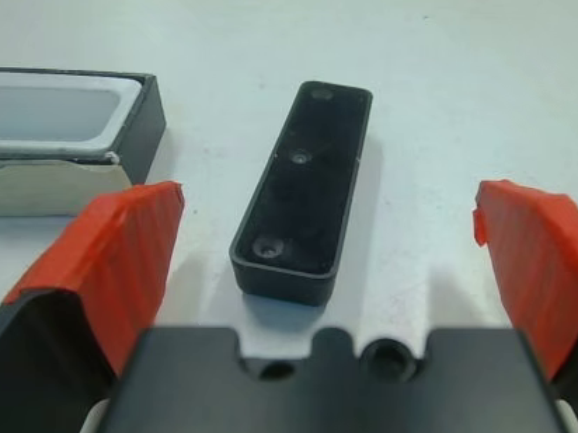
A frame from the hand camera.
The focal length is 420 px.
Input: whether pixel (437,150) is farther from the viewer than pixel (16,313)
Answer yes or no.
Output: Yes.
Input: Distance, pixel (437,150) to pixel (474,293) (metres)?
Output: ~0.067 metres.
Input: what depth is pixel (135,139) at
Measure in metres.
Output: ~0.133 metres.
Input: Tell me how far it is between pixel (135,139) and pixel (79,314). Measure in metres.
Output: ~0.072 metres.
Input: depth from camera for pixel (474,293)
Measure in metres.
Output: ~0.115 metres.
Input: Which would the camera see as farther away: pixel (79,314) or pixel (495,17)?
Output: Pixel (495,17).
